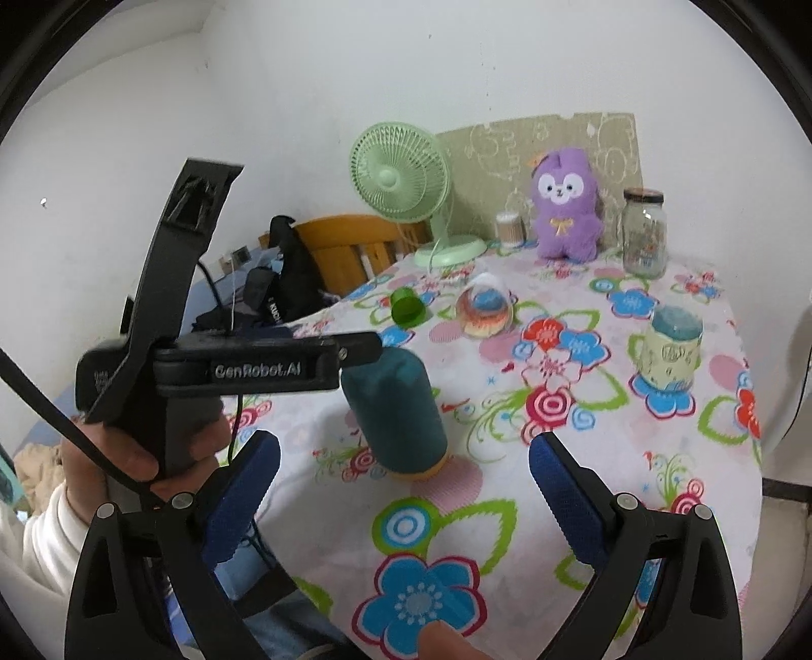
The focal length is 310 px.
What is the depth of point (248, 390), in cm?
11.2
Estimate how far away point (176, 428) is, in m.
0.115
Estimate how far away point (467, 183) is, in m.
0.663
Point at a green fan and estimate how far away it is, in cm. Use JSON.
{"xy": [399, 166], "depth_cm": 50.8}
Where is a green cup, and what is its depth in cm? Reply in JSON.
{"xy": [410, 312], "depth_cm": 48.2}
